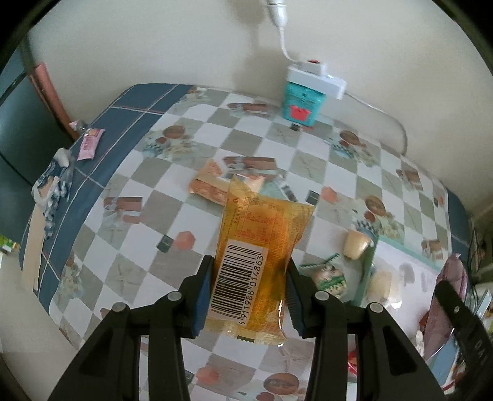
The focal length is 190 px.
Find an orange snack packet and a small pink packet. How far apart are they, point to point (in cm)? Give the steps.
Orange snack packet: pixel (261, 229), depth ≈ 11.1 cm
Small pink packet: pixel (93, 134), depth ≈ 32.9 cm
Gap across the image ≈ 44.2 cm
Depth gap = 32.9 - 11.1 = 21.8 cm
Distance = √(gap across the image² + depth gap²) = √(44.2² + 21.8²) = 49.3 cm
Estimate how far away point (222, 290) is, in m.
0.10
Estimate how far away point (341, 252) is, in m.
0.26
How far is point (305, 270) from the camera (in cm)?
24.2
